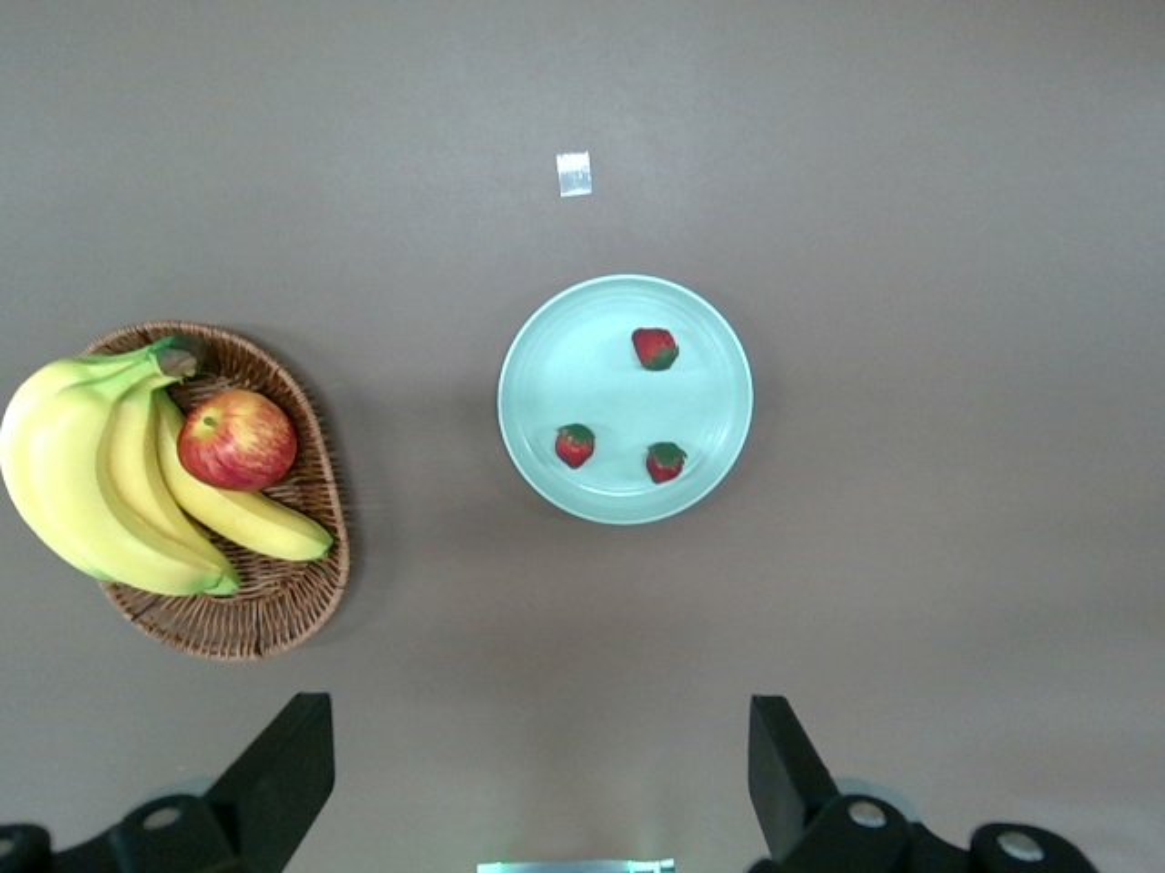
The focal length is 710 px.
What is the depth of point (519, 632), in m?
0.623
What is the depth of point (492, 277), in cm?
54.3
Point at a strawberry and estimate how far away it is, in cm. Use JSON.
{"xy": [658, 350], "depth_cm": 52.8}
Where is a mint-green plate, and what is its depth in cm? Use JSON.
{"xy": [572, 371], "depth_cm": 55.9}
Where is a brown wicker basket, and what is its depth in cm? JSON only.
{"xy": [284, 599], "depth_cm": 59.4}
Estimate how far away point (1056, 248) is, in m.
0.554
